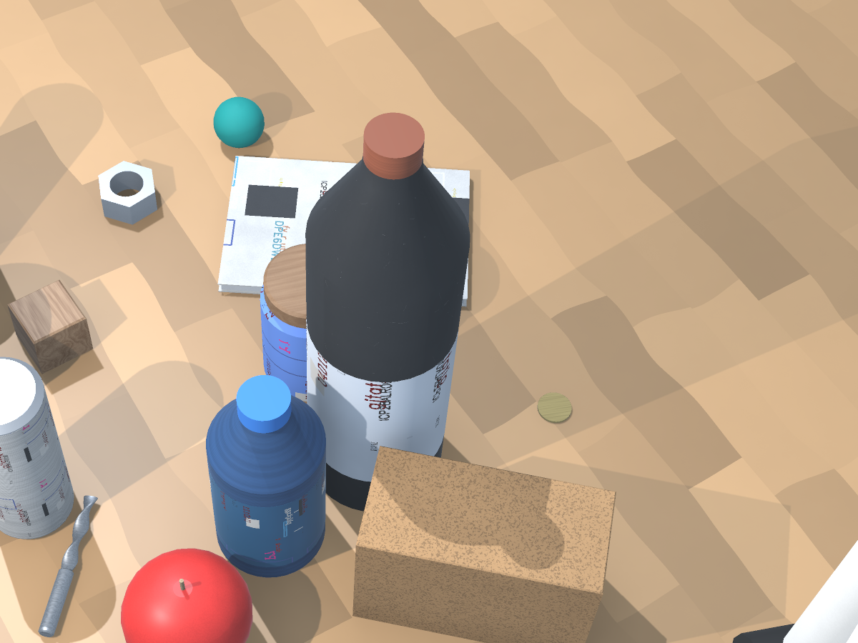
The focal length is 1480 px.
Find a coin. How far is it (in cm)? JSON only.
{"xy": [554, 407], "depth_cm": 100.8}
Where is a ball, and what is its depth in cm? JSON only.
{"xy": [239, 122], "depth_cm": 109.7}
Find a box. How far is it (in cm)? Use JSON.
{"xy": [480, 551], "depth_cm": 83.6}
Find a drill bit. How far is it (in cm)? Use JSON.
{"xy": [66, 571], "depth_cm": 90.9}
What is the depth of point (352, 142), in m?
1.14
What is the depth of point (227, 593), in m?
0.85
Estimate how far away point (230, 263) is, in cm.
105.2
